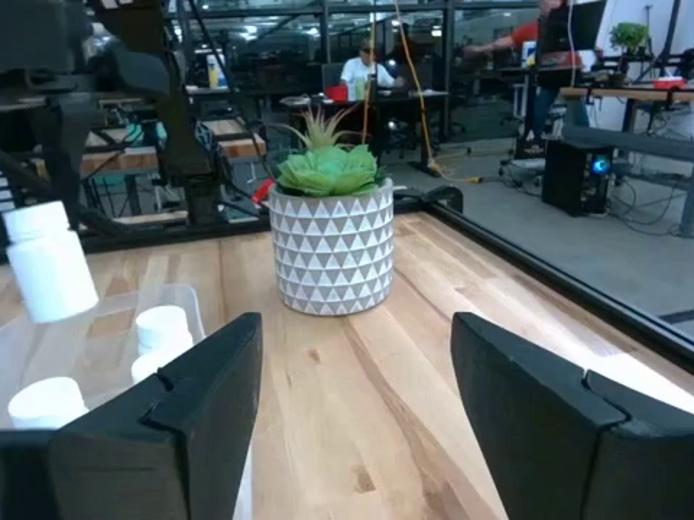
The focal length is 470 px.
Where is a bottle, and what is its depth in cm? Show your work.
Position in the image: (44, 252)
Opposite edges: (29, 207), (66, 317)
Span in pixels = sqrt((66 - 29)^2 + (317 - 207)^2) = 116 px
Real span ≈ 6.9 cm
Depth = focal length * real span / span in pixels = 470 * 6.9 / 116 = 28.0 cm
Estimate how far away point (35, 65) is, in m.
0.225
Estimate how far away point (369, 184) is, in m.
0.475
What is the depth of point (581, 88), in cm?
330.1
